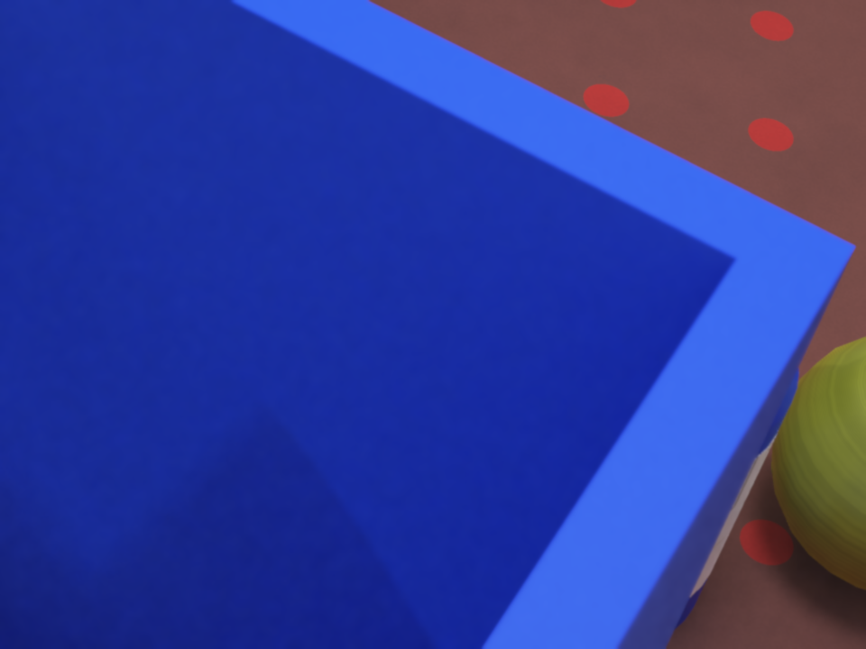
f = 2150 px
Q: At what distance from the camera does the spot at x=791, y=155 appear?
[1] 30.7 cm
[2] 14.5 cm
[3] 64.7 cm
[4] 6.9 cm
A: [3]
Q: i need the depth for the spot at x=839, y=319
[1] 20.2 cm
[2] 35.0 cm
[3] 60.6 cm
[4] 11.7 cm
A: [3]
Q: Compare the depth of the spot at x=852, y=48 and the spot at x=695, y=406. Which is farther?
[1] the spot at x=695, y=406
[2] the spot at x=852, y=48
A: [2]
Q: From the camera, how far is the spot at x=53, y=264?
[1] 38.0 cm
[2] 66.6 cm
[3] 12.4 cm
[4] 21.7 cm
A: [1]
Q: If you measured from the camera, how much farther would the spot at x=821, y=211 be than the spot at x=272, y=429?
[1] 25.5 cm
[2] 18.2 cm
A: [1]
Q: Tell me how far it is between the spot at x=791, y=155 and the spot at x=695, y=406.
[1] 61.4 cm
[2] 37.9 cm
[3] 99.4 cm
[4] 23.4 cm
A: [2]
